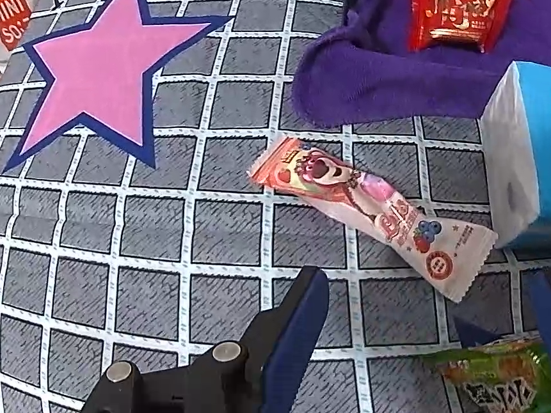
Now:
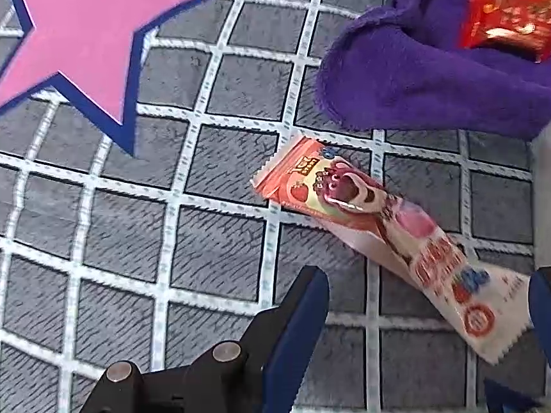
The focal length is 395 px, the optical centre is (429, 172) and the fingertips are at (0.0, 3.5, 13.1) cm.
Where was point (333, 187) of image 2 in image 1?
[310, 168]
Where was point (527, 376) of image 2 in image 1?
[492, 314]
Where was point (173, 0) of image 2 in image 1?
[171, 44]
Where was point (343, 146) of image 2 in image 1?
[320, 141]
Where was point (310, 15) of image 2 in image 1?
[283, 41]
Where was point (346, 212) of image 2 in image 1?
[321, 186]
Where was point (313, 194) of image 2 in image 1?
[295, 176]
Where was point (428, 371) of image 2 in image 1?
[403, 312]
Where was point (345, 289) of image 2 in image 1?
[329, 250]
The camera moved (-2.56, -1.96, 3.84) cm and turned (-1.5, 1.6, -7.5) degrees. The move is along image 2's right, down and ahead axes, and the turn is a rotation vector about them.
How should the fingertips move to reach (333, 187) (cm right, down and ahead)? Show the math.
Match in image 1: (310, 168)
Lens distortion: small
With the camera's turn undone = (310, 168) rotated by (1.5, -1.6, 7.5) degrees = (300, 141)
Disparity in y = 141 - 187 = -46 px
Pixels from centre = 141 - 172 = -31 px
Depth = (focal length * move down - pixels from centre * move ahead) / disparity = (395 * (-1.96) - (-31) * 3.84) / (-46) = (-774.2 - (-119.04)) / (-46) = -655.16 / (-46) = 14.2 cm
Right of the camera = (x - centre x) * depth / focal length = (333 - 429) * 14.2 / 395 = -3.5 cm
Down from the camera = (y - centre y) * depth / focal length = (187 - 172) * 14.2 / 395 = 0.5 cm
From the fingertips = (right, down, depth) - fingertips = (-3.5, 0.5, 14.2) - (0.0, 3.5, 13.1) = (-3.5, -3.0, 1.1) cm
Would the fingertips close on that exact spot? no
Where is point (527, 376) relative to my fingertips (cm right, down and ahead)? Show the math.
Match in image 1: (492, 314)
Lens distortion: too large to triangulate
Estimated depth ≈ 15.6 cm
Right of the camera ≈ 4.4 cm
Down from the camera ≈ 9.1 cm
From the fingertips = (right, down, depth) - fingertips = (4.4, 9.1, 15.6) - (0.0, 3.5, 13.1) = (4.4, 5.6, 2.5) cm
Would the fingertips close on that exact spot? no
